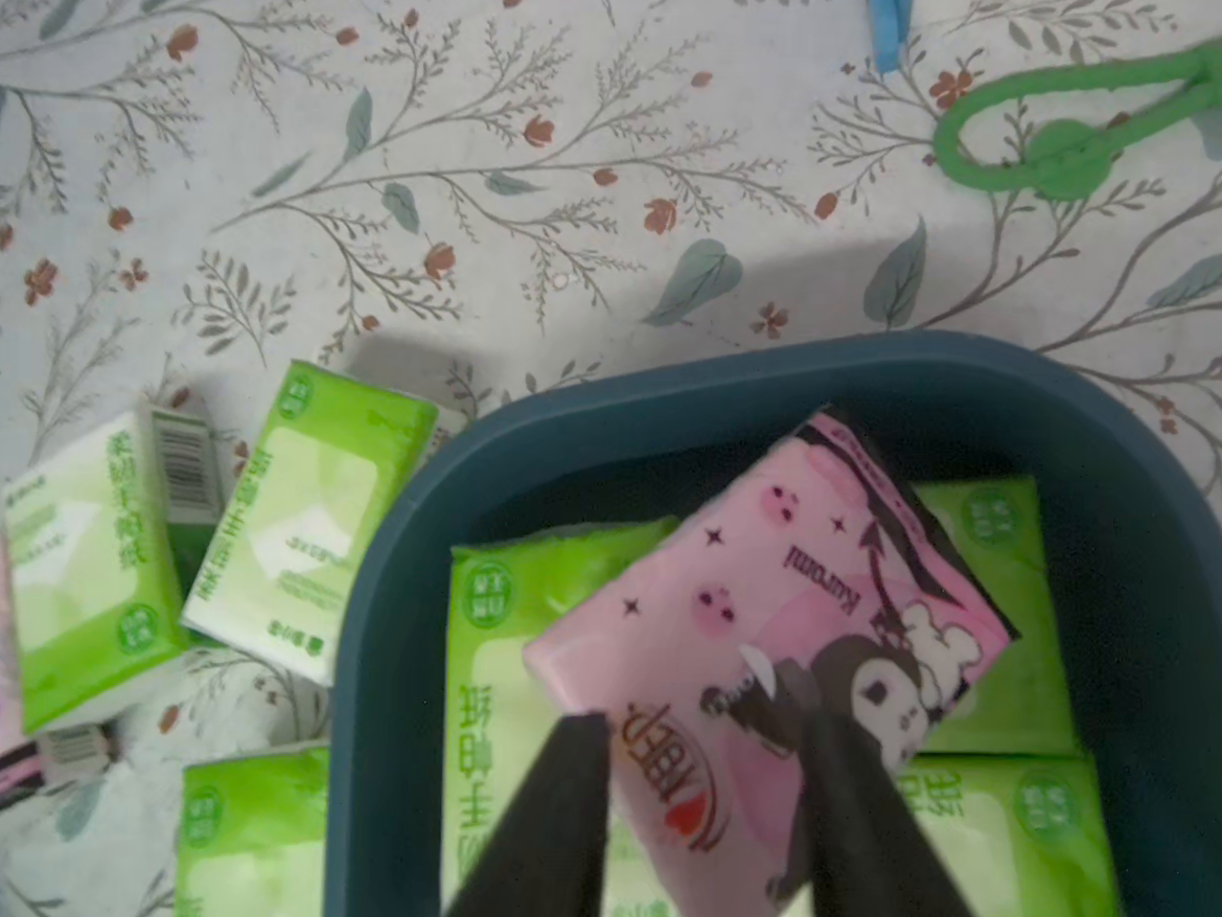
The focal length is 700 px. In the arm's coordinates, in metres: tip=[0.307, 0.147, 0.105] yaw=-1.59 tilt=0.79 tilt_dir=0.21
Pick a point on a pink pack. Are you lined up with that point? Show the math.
Pink pack: pixel (813, 591)
Spot straight below the gripper: (722, 744)
Offset right in the picture ≈ 0.013 m
Offset up in the picture ≈ 0.020 m
Picture right, in the arm's axes = (cos(yaw), sin(yaw)) = (cos(-1.59), sin(-1.59)) = (-0.019, -1.000)
Picture up, in the arm's axes = (-sin(yaw), cos(yaw)) = (1.000, -0.019)
Move = offset right · picture right + offset up · picture up = 0.013 · (-0.019, -1.000) + 0.020 · (1.000, -0.019) = (0.020, -0.013) m
Goal = tip + move = (0.307, 0.147) + (0.020, -0.013) = (0.327, 0.134) m
Length of the move = √(0.020² + (-0.013)²) = 0.024 m
Lined up (within 0.02 m)? 0.024 ≥ 0.02, so no
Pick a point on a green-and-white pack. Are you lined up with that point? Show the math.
Green-and-white pack: pixel (347, 438)
Spot straight below the gripper: (722, 744)
Offset right in the picture ≈ -0.117 m
Offset up in the picture ≈ 0.058 m
Picture right, in the arm's axes = (cos(yaw), sin(yaw)) = (cos(-1.59), sin(-1.59)) = (-0.019, -1.000)
Picture up, in the arm's axes = (-sin(yaw), cos(yaw)) = (1.000, -0.019)
Move = offset right · picture right + offset up · picture up = -0.117 · (-0.019, -1.000) + 0.058 · (1.000, -0.019) = (0.060, 0.116) m
Goal = tip + move = (0.307, 0.147) + (0.060, 0.116) = (0.367, 0.263) m
Length of the move = √(0.060² + 0.116²) = 0.131 m
Lined up (within 0.02 m)? 0.131 ≥ 0.02, so no
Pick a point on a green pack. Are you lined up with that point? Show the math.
Green pack: pixel (256, 804)
Spot straight below the gripper: (722, 744)
Offset right in the picture ≈ -0.128 m
Offset up in the picture ≈ -0.027 m
Picture right, in the arm's axes = (cos(yaw), sin(yaw)) = (cos(-1.59), sin(-1.59)) = (-0.019, -1.000)
Picture up, in the arm's axes = (-sin(yaw), cos(yaw)) = (1.000, -0.019)
Move = offset right · picture right + offset up · picture up = -0.128 · (-0.019, -1.000) + (-0.027) · (1.000, -0.019) = (-0.025, 0.129) m
Goal = tip + move = (0.307, 0.147) + (-0.025, 0.129) = (0.282, 0.276) m
Length of the move = √((-0.025)² + 0.129²) = 0.131 m
Lined up (within 0.02 m)? 0.131 ≥ 0.02, so no
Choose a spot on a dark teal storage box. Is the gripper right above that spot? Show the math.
Dark teal storage box: pixel (632, 446)
Spot straight below the gripper: (722, 744)
Offset right in the picture ≈ -0.030 m
Offset up in the picture ≈ 0.050 m
Picture right, in the arm's axes = (cos(yaw), sin(yaw)) = (cos(-1.59), sin(-1.59)) = (-0.019, -1.000)
Picture up, in the arm's axes = (-sin(yaw), cos(yaw)) = (1.000, -0.019)
Move = offset right · picture right + offset up · picture up = -0.030 · (-0.019, -1.000) + 0.050 · (1.000, -0.019) = (0.051, 0.029) m
Goal = tip + move = (0.307, 0.147) + (0.051, 0.029) = (0.358, 0.176) m
Length of the move = √(0.051² + 0.029²) = 0.059 m
Lined up (within 0.02 m)? 0.059 ≥ 0.02, so no
